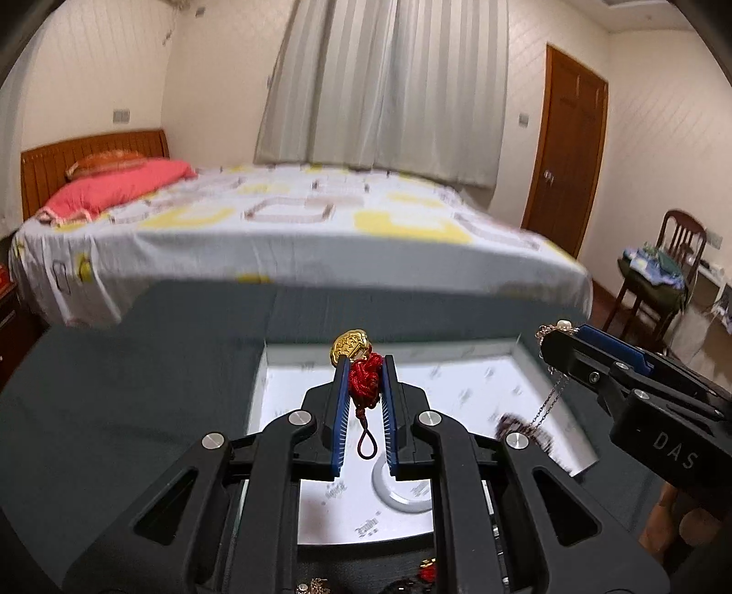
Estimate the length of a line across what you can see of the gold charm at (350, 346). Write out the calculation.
Physical span ≈ 1.9 cm
Edges: (330, 352), (368, 341)
Span in the image = √((368 − 330)² + (352 − 341)²) = 40 px
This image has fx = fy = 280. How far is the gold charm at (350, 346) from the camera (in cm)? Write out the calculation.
Depth = focal length × physical span / span in the image = 280 × 1.9 / 40 = 13.3 cm
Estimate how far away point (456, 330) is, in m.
0.428
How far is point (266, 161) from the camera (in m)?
1.653
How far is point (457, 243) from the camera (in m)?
0.539
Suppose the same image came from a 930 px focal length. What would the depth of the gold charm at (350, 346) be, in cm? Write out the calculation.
Depth = focal length × physical span / span in the image = 930 × 1.9 / 40 = 44.2 cm
